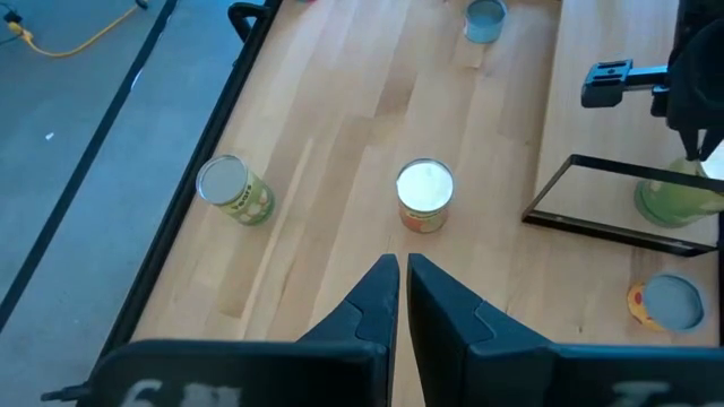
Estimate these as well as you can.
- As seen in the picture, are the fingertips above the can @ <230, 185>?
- no
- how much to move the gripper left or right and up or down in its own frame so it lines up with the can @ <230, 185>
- left 18.1 cm, then down 7.6 cm
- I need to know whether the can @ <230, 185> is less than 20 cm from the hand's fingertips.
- no
